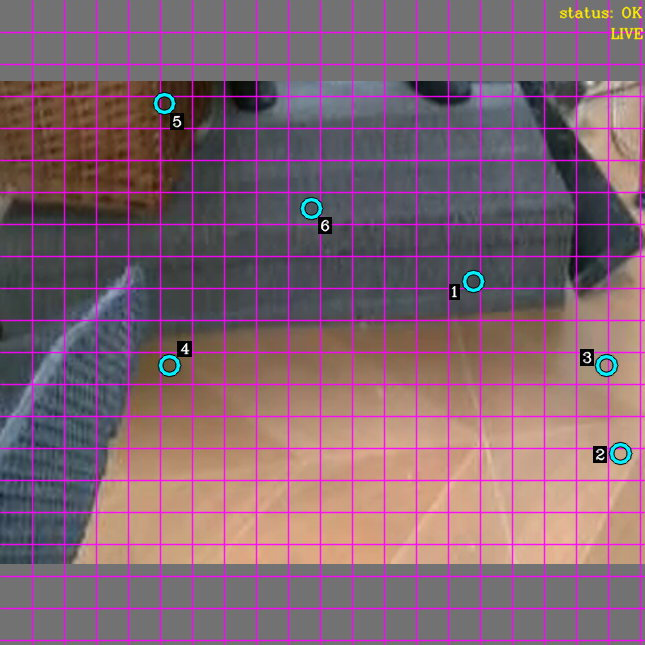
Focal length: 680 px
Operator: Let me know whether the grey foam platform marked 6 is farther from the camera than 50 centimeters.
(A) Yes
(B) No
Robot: (A)
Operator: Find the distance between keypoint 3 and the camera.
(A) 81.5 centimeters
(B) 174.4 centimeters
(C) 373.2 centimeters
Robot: (A)
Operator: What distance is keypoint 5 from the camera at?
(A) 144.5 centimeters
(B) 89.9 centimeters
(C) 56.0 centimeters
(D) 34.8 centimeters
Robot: (B)
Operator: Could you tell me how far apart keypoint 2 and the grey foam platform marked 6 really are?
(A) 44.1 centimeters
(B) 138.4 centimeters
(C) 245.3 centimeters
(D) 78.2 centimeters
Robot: (A)
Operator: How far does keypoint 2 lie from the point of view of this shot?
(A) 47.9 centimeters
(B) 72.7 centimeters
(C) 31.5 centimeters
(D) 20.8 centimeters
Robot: (B)
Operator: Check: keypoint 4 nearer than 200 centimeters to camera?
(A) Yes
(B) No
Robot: (A)
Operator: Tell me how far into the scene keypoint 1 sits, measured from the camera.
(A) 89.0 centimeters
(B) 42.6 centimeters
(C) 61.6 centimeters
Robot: (A)
